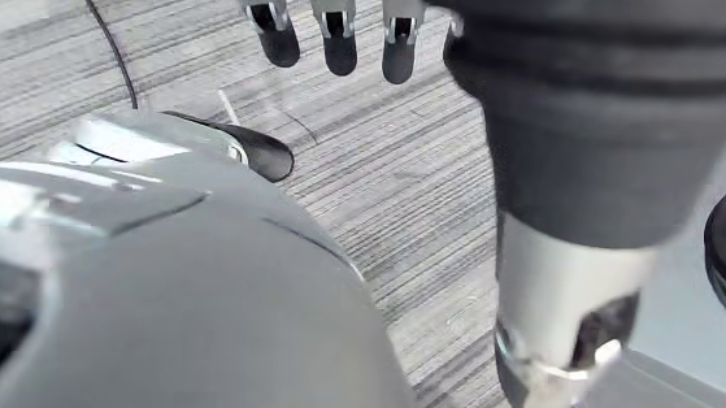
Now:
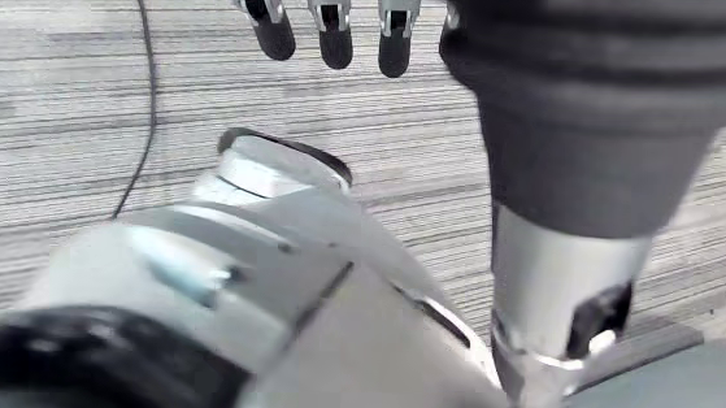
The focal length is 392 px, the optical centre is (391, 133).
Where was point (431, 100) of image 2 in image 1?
hidden
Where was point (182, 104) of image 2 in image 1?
[156, 66]
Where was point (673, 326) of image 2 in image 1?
hidden
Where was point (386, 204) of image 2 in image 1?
[385, 106]
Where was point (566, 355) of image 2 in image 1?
on the gripper
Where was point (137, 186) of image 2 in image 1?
hidden
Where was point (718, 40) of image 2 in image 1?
on the gripper
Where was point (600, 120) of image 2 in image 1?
on the gripper
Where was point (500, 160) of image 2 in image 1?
on the gripper
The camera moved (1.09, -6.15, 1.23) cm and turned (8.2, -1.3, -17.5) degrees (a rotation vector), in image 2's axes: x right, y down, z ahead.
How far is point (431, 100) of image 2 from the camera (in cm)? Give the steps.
Match in image 1: hidden, so can't triangulate
Depth by eye ≈ 62.1 cm
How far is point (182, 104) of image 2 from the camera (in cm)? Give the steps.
Match in image 1: (156, 66)
Lens distortion: small
With the camera's turn undone = (156, 66) rotated by (-8.2, 1.3, 17.5) degrees = (195, 59)
Shift in y = 59 - 104 = -45 px
Pixels from centre = 59 - 133 = -74 px
Depth = (focal length × move down - pixels from centre × move ahead) / shift = (392 × (-6.15) - (-74) × 1.23) / (-45) = (-2410.8 - (-91.02)) / (-45) = -2319.78 / (-45) = 51.6 cm
